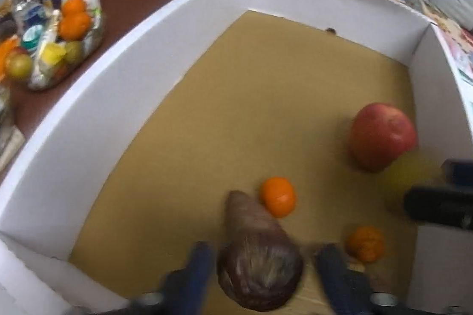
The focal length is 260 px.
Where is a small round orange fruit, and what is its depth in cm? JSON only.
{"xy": [278, 196], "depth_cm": 20.2}
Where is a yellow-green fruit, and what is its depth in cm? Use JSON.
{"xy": [418, 174], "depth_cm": 12.2}
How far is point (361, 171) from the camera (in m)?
0.256
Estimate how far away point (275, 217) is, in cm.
20.8
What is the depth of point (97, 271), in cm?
17.6
